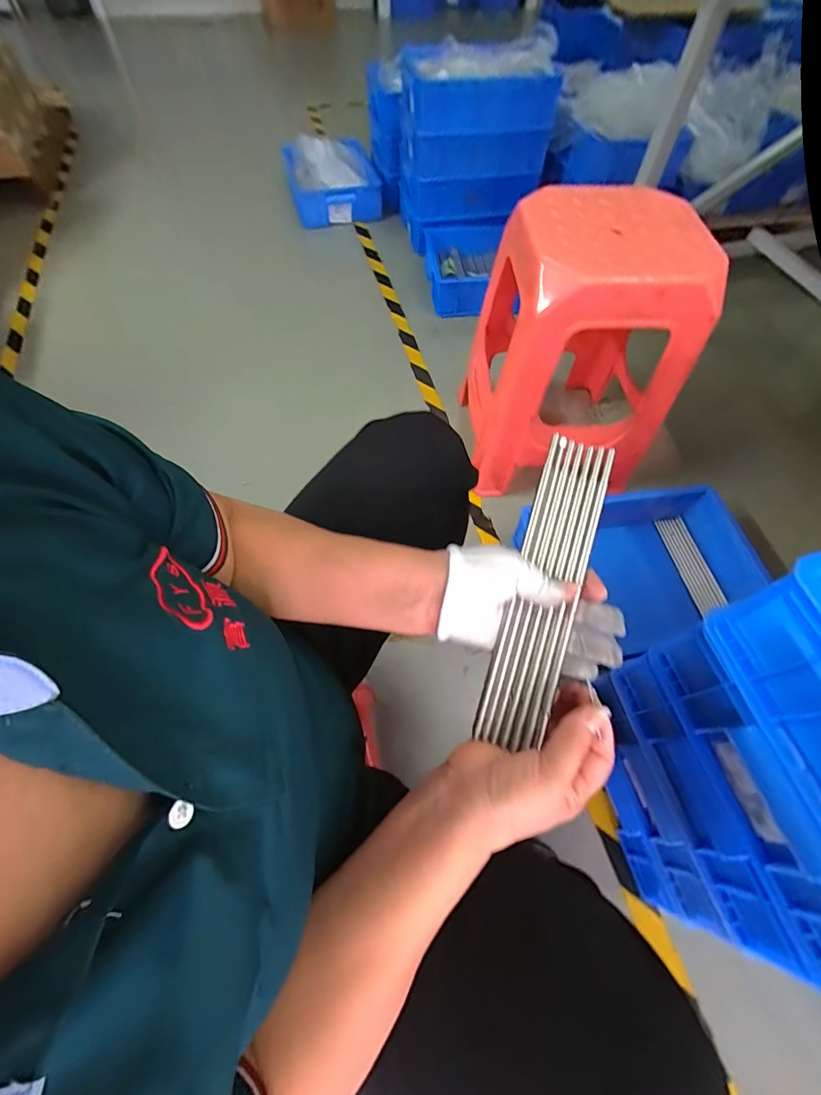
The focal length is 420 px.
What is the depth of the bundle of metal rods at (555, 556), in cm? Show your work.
Opposite edges: (587, 446), (503, 748)
Physical size ≈ 25.1 cm
Apparent size = √((587 − 503)² + (748 − 446)²) = 313 px
Depth = focal length × physical size / apparent size = 420 × 25.1 / 313 = 33.7 cm
